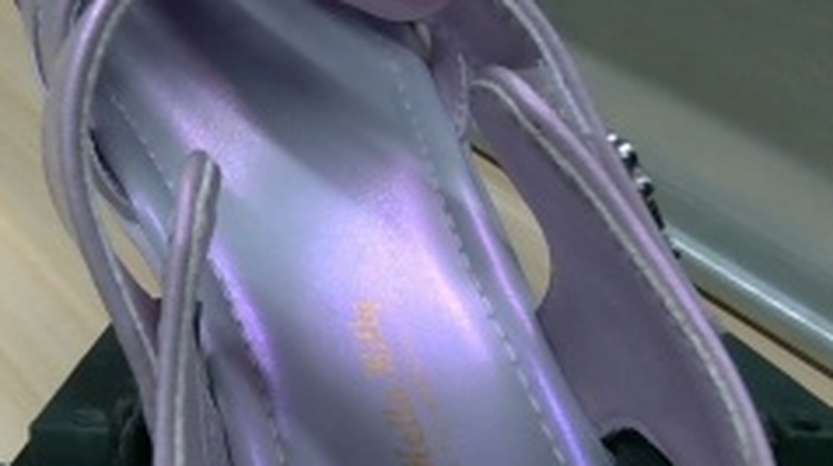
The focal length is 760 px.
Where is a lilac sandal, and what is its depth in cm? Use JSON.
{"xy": [285, 33], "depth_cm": 9.7}
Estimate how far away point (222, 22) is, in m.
0.097
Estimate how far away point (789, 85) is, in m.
0.240
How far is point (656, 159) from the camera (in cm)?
22.1
